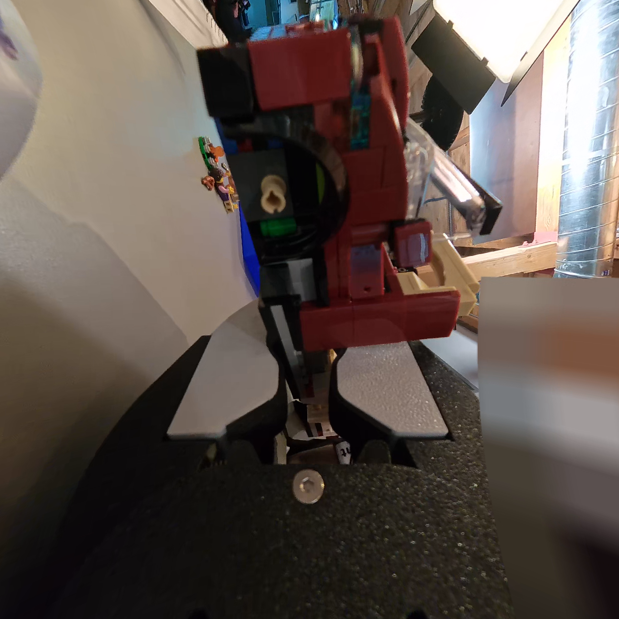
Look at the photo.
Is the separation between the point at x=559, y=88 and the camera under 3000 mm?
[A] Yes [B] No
A
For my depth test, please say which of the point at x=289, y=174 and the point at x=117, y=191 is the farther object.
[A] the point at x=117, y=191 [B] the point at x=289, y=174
A
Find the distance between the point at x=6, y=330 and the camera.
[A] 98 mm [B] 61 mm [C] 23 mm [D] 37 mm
B
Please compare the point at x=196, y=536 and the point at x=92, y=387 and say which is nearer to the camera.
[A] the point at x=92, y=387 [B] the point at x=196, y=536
B
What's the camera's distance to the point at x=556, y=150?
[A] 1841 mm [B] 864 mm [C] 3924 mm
A
